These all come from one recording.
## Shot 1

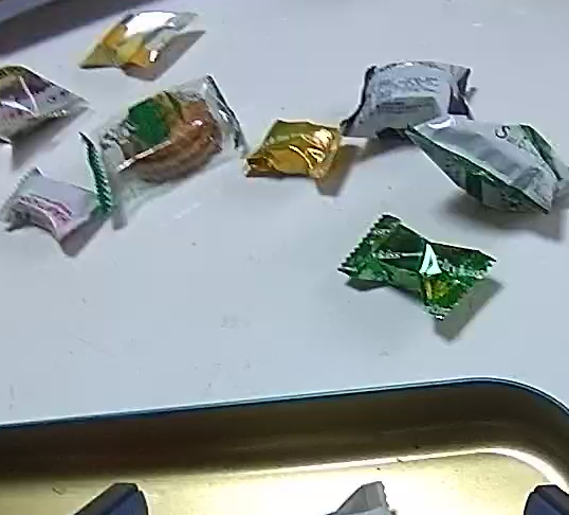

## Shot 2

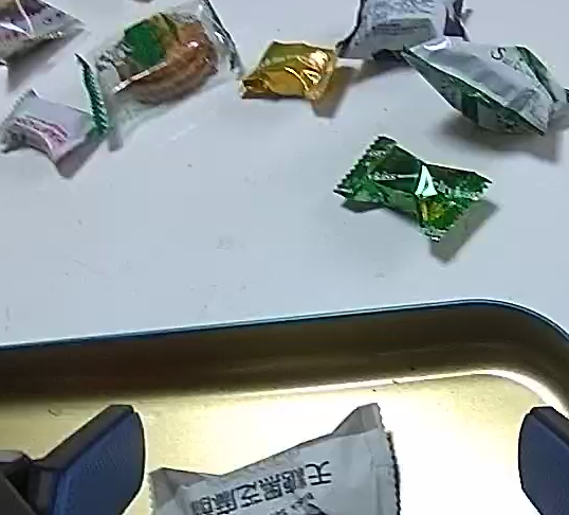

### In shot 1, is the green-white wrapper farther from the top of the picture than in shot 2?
Yes.

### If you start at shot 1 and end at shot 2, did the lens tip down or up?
Down.

